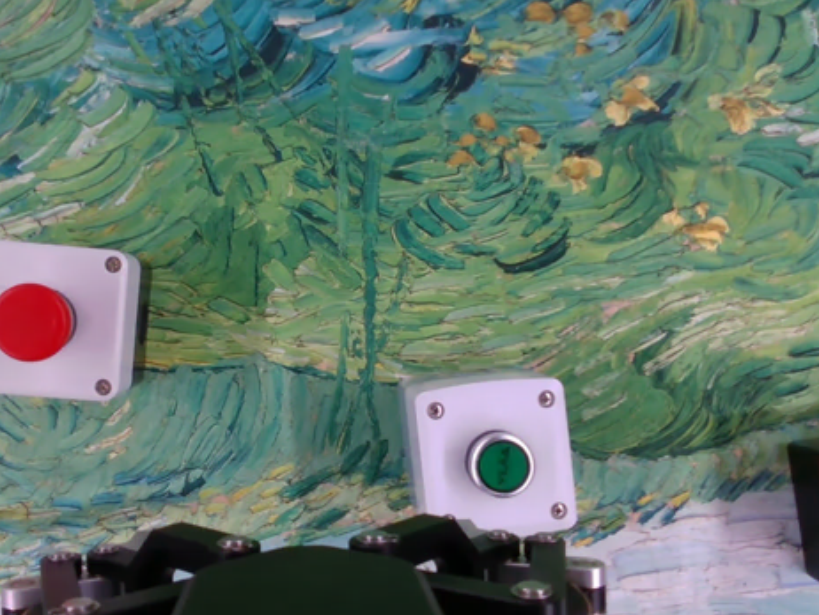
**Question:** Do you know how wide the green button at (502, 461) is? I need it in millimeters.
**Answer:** 23 mm

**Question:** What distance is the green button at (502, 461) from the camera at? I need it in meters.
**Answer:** 0.366 m

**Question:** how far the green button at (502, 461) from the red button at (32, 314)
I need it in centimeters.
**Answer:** 22.2 cm

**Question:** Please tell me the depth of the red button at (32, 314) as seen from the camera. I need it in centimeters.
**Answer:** 35.6 cm

